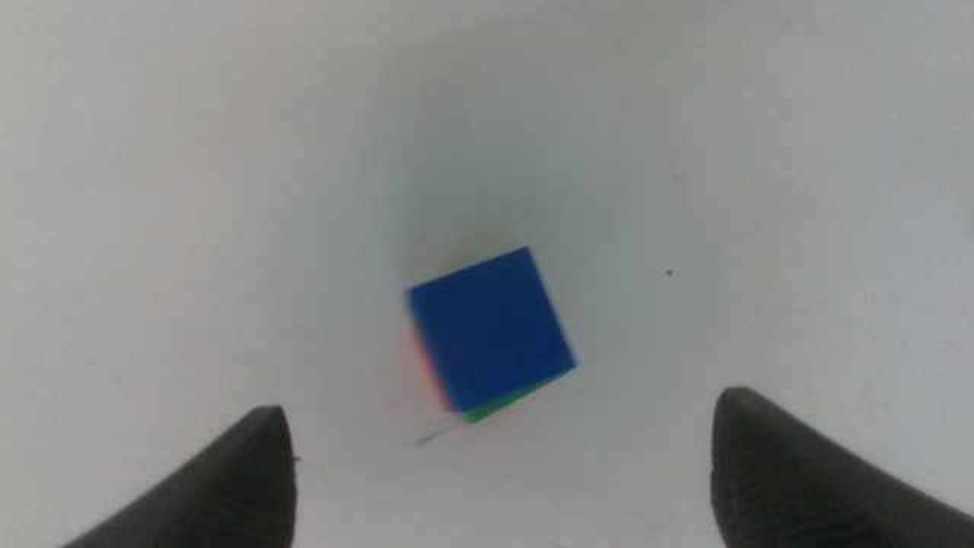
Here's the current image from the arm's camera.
**Question:** Question for the scene: gripper goes 2 inches ahead in its facing direction — is the blue cube at [490, 329] still beyond it? Yes or no?
**Answer:** yes

